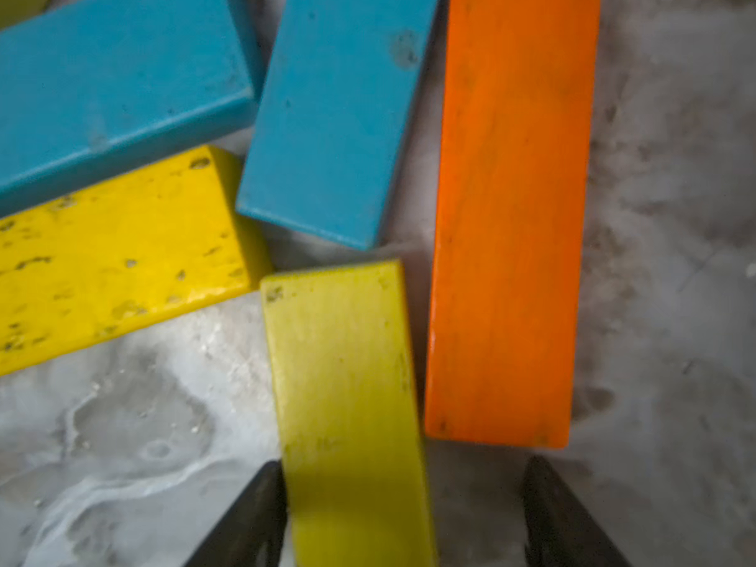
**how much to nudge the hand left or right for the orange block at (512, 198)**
right: 2.0 cm

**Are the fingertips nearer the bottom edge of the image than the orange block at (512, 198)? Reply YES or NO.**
YES

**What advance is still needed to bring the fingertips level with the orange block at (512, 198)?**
1.5 cm

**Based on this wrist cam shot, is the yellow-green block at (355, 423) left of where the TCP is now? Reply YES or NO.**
YES

